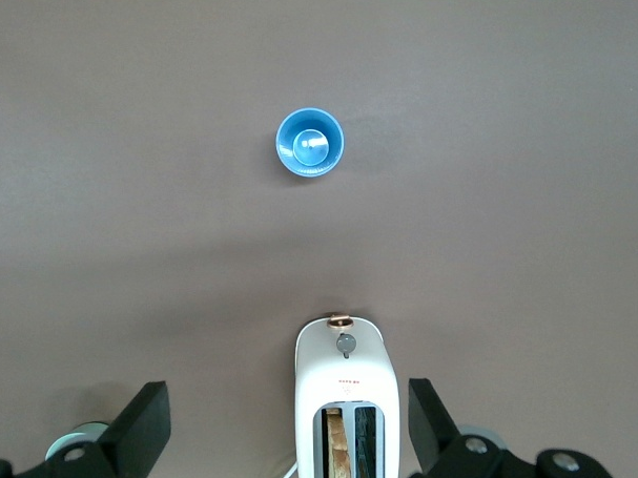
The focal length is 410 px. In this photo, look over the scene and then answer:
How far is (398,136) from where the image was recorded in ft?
1.949

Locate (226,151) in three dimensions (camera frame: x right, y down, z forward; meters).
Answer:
(-0.137, -0.129, 0.600)

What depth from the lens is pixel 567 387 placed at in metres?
0.663

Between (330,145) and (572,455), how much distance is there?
0.488 metres

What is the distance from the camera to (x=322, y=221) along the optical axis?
0.617 meters

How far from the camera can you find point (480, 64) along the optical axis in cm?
57.6

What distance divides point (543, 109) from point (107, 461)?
66.2 cm

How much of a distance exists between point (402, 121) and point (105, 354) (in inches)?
23.44

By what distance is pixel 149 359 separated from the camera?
2.160 ft

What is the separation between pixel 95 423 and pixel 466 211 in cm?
69.8

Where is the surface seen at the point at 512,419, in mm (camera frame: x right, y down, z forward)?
(322, 301, 674)

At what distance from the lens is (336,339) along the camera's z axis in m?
0.573

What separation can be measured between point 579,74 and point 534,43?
0.079 metres

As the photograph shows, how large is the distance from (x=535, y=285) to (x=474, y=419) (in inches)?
9.68

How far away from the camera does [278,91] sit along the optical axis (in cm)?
58.4

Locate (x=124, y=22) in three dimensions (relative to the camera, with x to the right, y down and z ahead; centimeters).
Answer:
(-27.5, -30.7, 56.8)

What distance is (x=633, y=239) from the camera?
620 mm

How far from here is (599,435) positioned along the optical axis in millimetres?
678
